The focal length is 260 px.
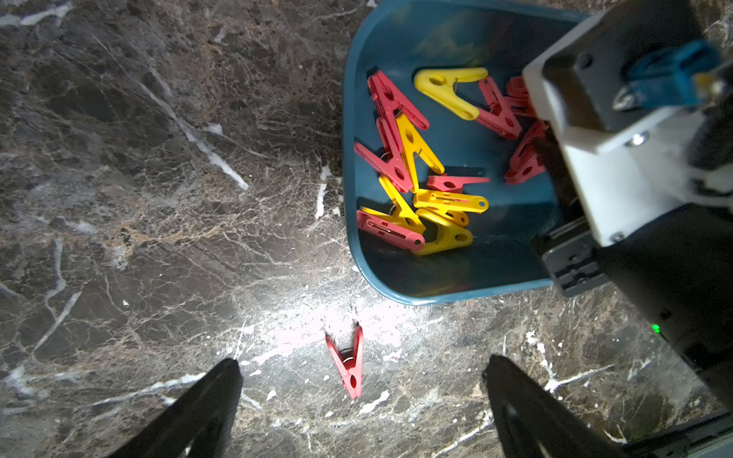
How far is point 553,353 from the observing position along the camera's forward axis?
29.1 centimetres

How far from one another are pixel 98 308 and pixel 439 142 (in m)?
0.271

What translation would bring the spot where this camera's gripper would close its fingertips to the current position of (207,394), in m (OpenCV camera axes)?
(-0.045, -0.003, -0.019)

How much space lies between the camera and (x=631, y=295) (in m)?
0.127

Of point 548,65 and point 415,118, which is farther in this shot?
point 415,118

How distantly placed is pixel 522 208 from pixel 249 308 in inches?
10.11

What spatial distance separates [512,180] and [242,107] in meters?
0.229

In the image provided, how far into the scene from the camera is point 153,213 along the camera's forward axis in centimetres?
17.2

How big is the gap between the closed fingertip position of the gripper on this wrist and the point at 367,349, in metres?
0.143

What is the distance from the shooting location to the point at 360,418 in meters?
0.235

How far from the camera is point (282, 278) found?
0.656 feet

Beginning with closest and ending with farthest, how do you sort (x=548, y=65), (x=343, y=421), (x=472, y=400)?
(x=548, y=65)
(x=343, y=421)
(x=472, y=400)

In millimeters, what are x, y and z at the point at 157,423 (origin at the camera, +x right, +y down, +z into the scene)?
(-52, 48, 65)

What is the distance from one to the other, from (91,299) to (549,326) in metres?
0.408

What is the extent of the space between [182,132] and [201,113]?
0.017 m

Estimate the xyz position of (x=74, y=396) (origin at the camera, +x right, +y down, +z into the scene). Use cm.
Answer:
(-19.3, 11.1, 17.3)

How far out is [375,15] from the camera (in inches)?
5.09

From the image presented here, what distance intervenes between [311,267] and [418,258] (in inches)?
3.40

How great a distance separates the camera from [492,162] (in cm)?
23.2

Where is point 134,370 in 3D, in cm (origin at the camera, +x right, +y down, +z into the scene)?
(-15.9, 9.8, 18.1)

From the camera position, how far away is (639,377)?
1.117ft

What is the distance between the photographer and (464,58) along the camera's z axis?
0.650 ft

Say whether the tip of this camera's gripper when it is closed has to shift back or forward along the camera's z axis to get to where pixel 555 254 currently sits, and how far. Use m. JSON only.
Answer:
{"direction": "forward", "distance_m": 0.049}

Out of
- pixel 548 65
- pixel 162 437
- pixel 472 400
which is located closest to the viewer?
pixel 162 437

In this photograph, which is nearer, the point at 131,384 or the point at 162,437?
the point at 162,437

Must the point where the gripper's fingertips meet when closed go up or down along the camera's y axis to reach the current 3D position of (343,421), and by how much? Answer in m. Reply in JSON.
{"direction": "down", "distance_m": 0.117}

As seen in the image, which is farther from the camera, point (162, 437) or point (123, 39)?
point (123, 39)
